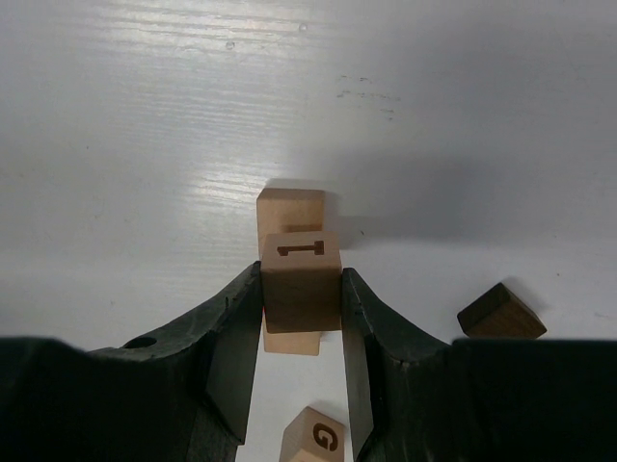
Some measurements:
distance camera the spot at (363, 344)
approx. 0.077 m
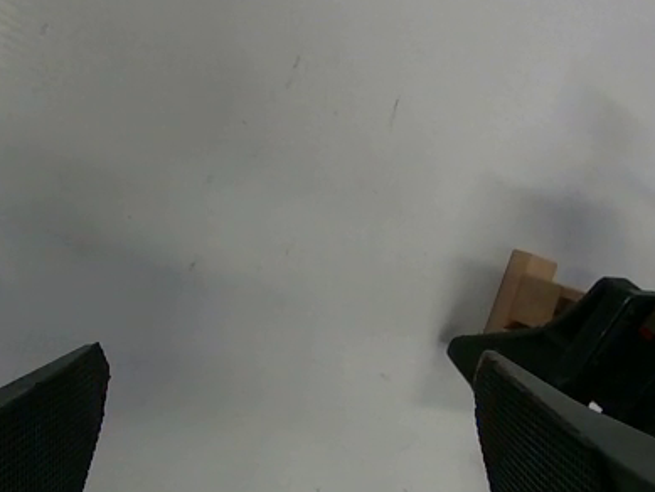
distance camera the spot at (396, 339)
approx. 0.388 m
